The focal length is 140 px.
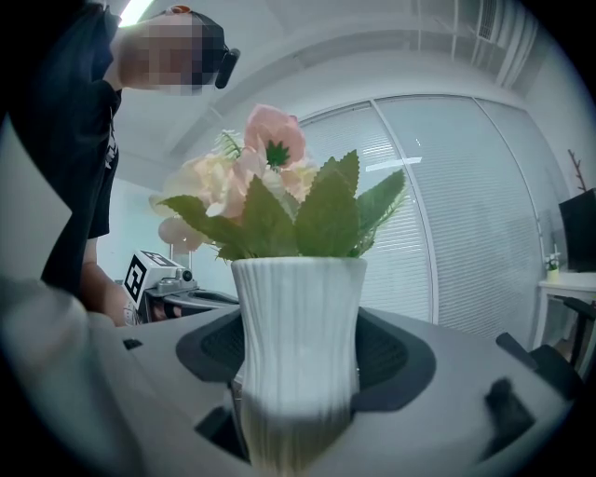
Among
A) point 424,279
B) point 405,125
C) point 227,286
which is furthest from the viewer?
point 227,286

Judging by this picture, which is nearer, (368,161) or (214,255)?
(368,161)

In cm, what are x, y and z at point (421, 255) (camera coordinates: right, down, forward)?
(66.1, 10.1, 61.5)

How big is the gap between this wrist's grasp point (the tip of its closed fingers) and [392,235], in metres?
0.80

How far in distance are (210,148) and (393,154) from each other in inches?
87.74

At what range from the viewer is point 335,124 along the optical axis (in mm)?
934

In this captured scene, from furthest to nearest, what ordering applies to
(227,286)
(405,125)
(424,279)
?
(227,286) → (405,125) → (424,279)

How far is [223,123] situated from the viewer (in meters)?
1.64

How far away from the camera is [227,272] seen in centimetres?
115.3

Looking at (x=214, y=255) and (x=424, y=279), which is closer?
(x=424, y=279)

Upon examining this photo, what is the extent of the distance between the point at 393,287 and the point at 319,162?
0.94 m

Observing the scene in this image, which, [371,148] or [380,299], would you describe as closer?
[380,299]

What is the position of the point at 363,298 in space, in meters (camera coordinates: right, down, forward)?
(0.372, 0.353, 0.728)

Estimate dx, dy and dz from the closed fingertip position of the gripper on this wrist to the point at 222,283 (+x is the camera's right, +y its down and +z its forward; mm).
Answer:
(-708, 382, 1076)

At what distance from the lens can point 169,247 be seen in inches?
74.11

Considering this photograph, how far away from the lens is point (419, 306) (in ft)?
1.92

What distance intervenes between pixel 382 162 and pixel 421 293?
81.3cm

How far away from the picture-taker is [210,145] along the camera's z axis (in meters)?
1.67

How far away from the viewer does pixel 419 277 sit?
1.993 ft

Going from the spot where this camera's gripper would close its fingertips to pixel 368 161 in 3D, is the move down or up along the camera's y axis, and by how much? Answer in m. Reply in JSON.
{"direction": "up", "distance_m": 0.544}

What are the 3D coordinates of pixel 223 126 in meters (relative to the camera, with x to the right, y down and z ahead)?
(-1.138, -1.667, 1.637)

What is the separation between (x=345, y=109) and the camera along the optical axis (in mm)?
900

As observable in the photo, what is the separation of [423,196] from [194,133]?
323.4cm

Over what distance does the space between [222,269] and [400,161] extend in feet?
5.33

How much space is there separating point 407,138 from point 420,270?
0.85 m

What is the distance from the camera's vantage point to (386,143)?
747 mm

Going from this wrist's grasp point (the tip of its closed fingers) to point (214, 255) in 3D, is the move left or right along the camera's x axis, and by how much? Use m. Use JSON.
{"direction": "left", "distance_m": 0.821}
